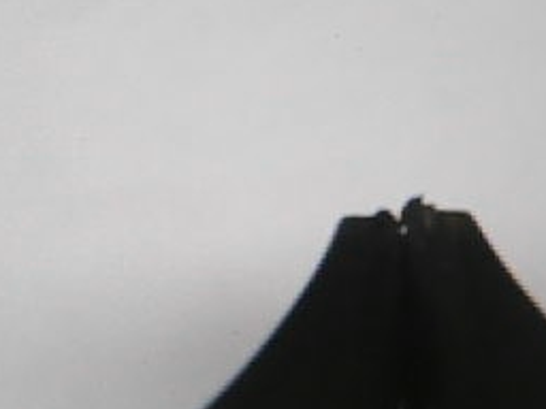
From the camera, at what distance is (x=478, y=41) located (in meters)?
0.303

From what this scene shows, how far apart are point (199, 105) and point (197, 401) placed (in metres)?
0.080

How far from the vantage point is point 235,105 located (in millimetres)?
302

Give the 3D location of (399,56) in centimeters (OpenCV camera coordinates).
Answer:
(3.7, -4.3, 30.3)

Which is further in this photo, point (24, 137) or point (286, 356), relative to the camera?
point (24, 137)

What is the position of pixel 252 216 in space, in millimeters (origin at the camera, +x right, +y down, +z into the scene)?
(-6, 3, 300)

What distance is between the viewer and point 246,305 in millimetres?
298

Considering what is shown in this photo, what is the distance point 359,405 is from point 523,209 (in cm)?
23.3

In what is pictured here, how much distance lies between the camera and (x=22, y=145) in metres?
0.301

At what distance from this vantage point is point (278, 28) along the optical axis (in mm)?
303

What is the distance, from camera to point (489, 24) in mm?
303

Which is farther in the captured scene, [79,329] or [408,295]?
[79,329]

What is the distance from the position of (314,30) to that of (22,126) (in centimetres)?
8.5

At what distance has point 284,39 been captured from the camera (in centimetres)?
30.3

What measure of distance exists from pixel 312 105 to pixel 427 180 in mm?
39

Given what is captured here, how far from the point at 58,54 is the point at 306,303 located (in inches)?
8.87

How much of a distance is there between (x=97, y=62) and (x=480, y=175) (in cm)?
11.4

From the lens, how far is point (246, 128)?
30.1 cm

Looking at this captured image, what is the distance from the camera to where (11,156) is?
0.987ft

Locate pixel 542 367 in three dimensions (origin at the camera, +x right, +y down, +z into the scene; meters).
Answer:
(0.020, 0.012, 0.080)

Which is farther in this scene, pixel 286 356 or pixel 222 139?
pixel 222 139
